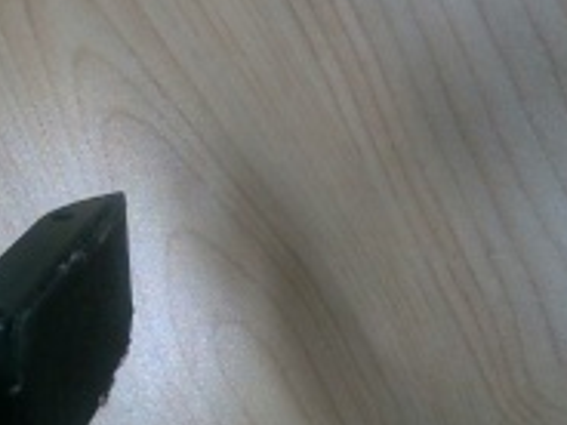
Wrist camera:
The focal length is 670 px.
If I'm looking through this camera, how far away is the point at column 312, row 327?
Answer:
15.0 cm
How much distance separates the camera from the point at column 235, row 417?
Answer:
15.1 cm
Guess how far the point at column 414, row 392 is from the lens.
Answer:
15.0 cm
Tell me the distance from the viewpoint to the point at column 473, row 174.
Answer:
14.9 cm
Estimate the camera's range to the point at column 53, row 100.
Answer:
14.8 cm
